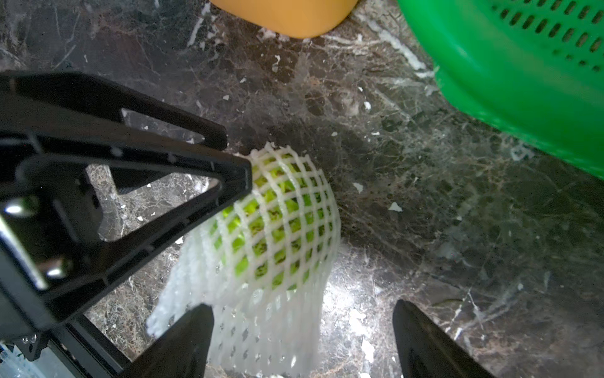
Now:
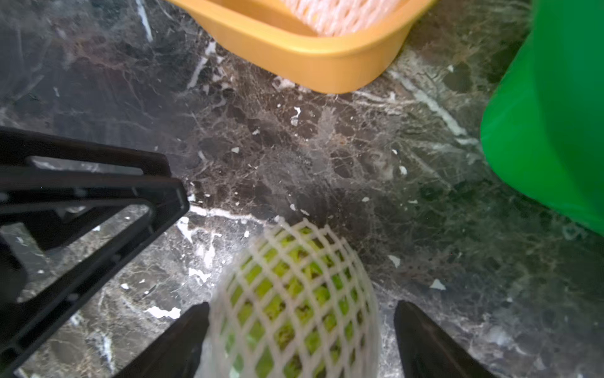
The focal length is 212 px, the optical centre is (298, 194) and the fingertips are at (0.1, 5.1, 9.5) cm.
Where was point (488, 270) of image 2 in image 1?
[441, 192]
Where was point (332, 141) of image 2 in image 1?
[306, 83]
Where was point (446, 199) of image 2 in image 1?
[404, 130]
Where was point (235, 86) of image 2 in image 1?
[226, 40]
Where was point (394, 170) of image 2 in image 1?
[359, 105]
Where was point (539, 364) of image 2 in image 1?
[483, 275]
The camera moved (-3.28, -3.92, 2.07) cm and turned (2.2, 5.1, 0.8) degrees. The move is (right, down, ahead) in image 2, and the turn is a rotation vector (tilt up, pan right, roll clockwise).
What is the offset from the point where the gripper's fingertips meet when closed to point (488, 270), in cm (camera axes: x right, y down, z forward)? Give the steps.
In image 1: (441, 192)
Lens distortion: small
Without the rotation = (441, 192) rotated by (-2.2, -5.1, -0.8) degrees = (415, 198)
Disparity in x = 415 − 488 = -73 px
Pixels from centre = 415 − 298 = 117 px
Depth = (focal length × move right − pixels from centre × move ahead) ÷ disparity = (212 × (-3.28) − 117 × 2.07) ÷ (-73) = (-695.36 − 242.19) ÷ (-73) = -937.55 ÷ (-73) = 12.8 cm
Right of the camera ≈ 11.5 cm
Down from the camera ≈ 4.3 cm
Offset = (right, down, depth) − fingertips = (11.5, 4.3, 12.8) − (0.1, 5.1, 9.5) = (11.4, -0.8, 3.3) cm
Between the fingers? no
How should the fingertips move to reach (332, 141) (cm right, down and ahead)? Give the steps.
In image 1: (306, 83)
Lens distortion: small, but non-square pixels can throw off triangulation
Estimated depth ≈ 14.5 cm
Right of the camera ≈ 2.3 cm
Down from the camera ≈ -3.3 cm
Offset = (right, down, depth) − fingertips = (2.3, -3.3, 14.5) − (0.1, 5.1, 9.5) = (2.2, -8.4, 5.0) cm
Between the fingers? no
